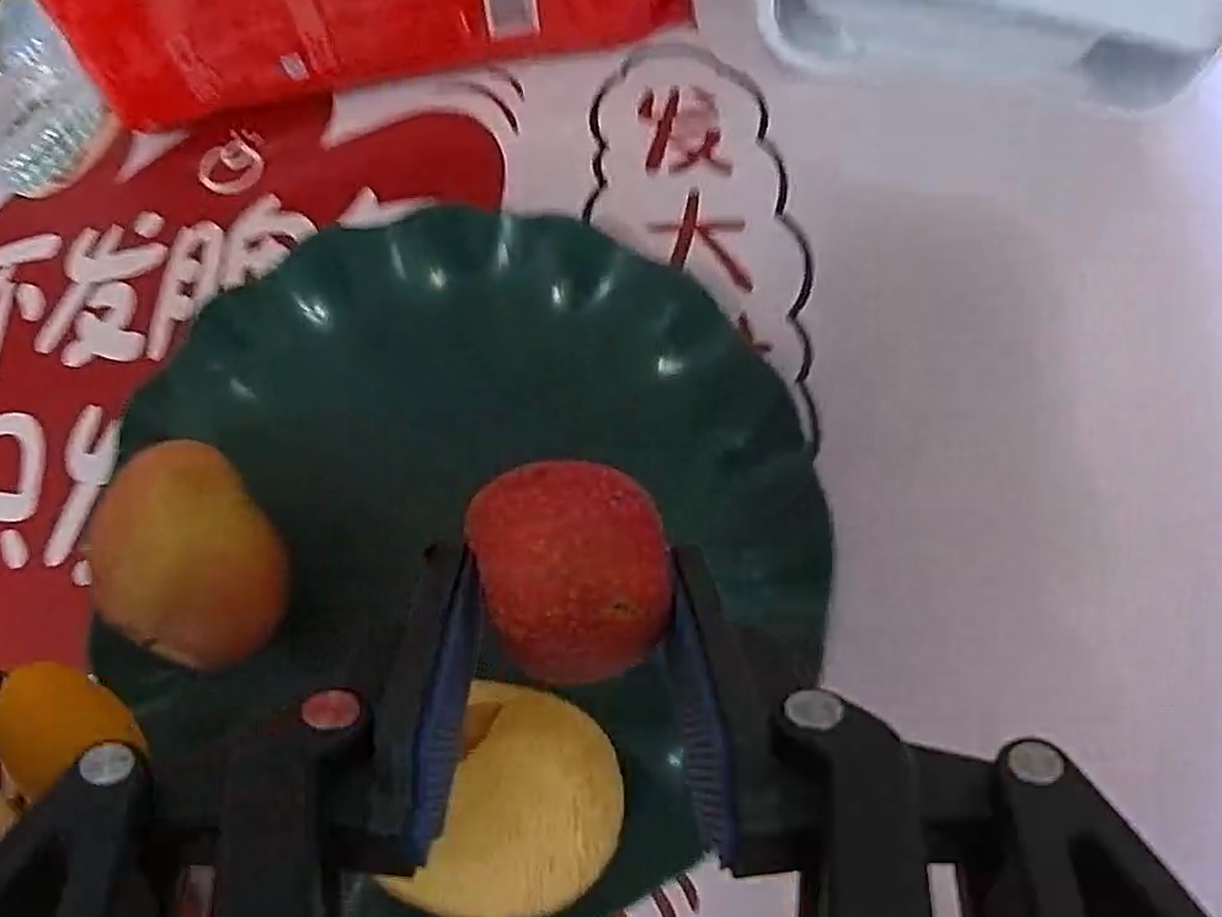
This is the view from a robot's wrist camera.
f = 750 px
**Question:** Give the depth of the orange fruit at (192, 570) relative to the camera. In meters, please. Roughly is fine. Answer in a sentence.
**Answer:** Relative to the camera, the orange fruit at (192, 570) sits at a depth of 0.17 m.

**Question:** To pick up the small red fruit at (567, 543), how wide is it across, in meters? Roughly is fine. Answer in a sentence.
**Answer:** A gripper closing on the small red fruit at (567, 543) needs an opening of about 0.03 m.

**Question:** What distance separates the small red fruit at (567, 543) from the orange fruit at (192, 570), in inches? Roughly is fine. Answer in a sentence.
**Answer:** distance from the small red fruit at (567, 543) to the orange fruit at (192, 570) is roughly 5 in

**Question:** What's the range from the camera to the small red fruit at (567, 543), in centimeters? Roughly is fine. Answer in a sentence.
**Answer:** The small red fruit at (567, 543) is at a depth of 11 cm.

